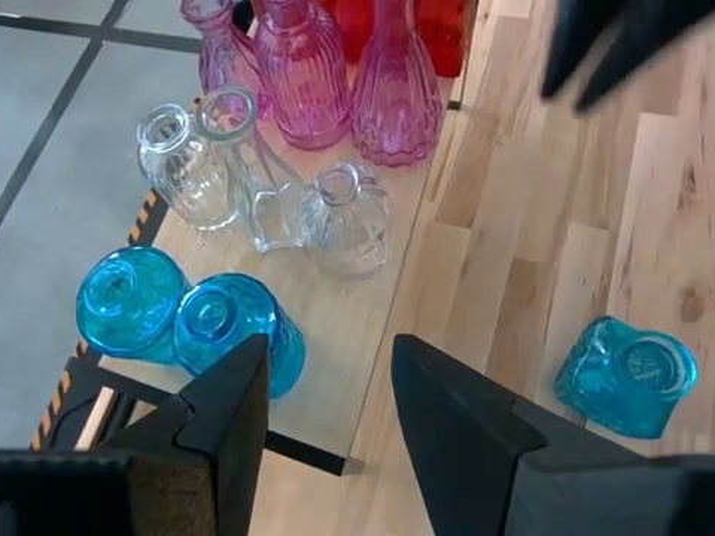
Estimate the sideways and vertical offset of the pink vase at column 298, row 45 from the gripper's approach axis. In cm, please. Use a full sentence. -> To line the gripper up with the pink vase at column 298, row 45 in its own frame, it should move 0.8cm to the left and 8.8cm up.
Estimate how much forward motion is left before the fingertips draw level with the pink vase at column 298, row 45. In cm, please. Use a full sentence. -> Depth-wise, along the approach, the pink vase at column 298, row 45 lies in front of the fingers by 24.8cm.
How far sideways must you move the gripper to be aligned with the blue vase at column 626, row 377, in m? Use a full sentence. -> The left-right offset of the blue vase at column 626, row 377 with respect to the end effector is 0.213m to the right.
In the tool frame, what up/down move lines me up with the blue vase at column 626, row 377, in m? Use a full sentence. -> The up/down offset of the blue vase at column 626, row 377 from the tool axis, in the gripper frame, is 0.121m down.
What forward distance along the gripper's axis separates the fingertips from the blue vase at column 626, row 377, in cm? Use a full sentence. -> The approach depth from the fingertips to the blue vase at column 626, row 377 is about 18.2cm.
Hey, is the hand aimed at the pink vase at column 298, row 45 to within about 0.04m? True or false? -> False.
